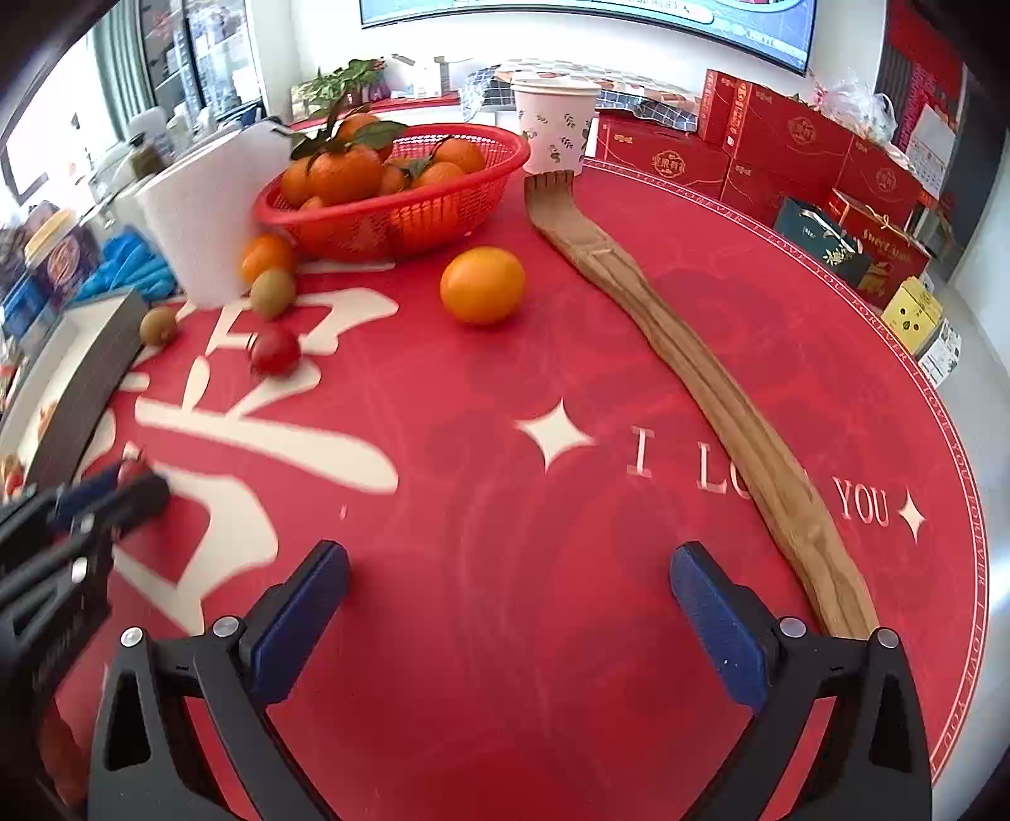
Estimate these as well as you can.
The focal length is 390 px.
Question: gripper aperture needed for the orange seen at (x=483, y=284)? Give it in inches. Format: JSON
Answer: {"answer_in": 1.4}

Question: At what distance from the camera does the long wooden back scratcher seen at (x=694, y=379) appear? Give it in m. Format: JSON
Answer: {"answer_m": 0.143}

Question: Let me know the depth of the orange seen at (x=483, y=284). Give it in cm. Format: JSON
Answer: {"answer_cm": 14.6}

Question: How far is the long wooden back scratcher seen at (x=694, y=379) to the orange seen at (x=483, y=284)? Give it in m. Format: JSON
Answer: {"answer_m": 0.092}

